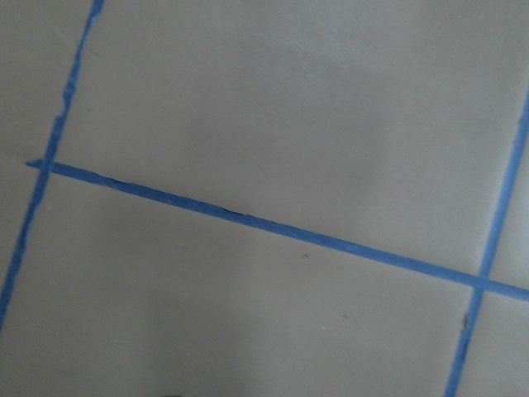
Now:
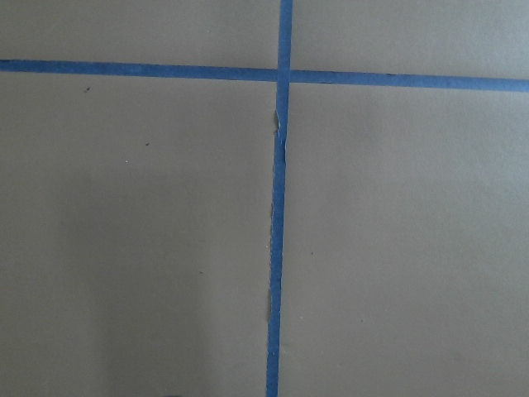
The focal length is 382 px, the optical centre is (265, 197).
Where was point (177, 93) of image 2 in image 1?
[383, 277]
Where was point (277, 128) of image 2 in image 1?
[464, 328]
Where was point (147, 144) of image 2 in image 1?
[346, 316]
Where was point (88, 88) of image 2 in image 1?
[306, 255]
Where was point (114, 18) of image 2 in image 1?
[344, 199]
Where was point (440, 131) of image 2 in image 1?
out of view
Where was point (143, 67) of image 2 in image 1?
[359, 247]
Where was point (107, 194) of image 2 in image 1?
[298, 353]
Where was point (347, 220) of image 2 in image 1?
out of view
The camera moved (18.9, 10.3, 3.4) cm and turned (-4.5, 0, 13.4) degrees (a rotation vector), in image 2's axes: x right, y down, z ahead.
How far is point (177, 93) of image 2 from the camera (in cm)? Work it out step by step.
Same point in image 1: (383, 277)
Lens distortion: small
Without the rotation = (383, 277) rotated by (4.5, 0, -13.4) degrees = (393, 217)
Parallax in x = 393 - 177 = 216 px
Pixels from centre = 393 - 265 = 128 px
Depth = (focal length * move right - pixels from centre * move ahead) / parallax = (382 * 18.9 - 128 * 3.4) / 216 = (7219.8 - 435.2) / 216 = 6784.6 / 216 = 31.4 cm
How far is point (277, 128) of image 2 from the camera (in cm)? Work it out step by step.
Same point in image 1: (464, 328)
Lens distortion: small
Without the rotation = (464, 328) rotated by (4.5, 0, -13.4) degrees = (481, 247)
Parallax in x = 481 - 277 = 204 px
Pixels from centre = 481 - 265 = 216 px
Depth = (focal length * move right - pixels from centre * move ahead) / parallax = (382 * 18.9 - 216 * 3.4) / 204 = (7219.8 - 734.4) / 204 = 6485.4 / 204 = 31.8 cm
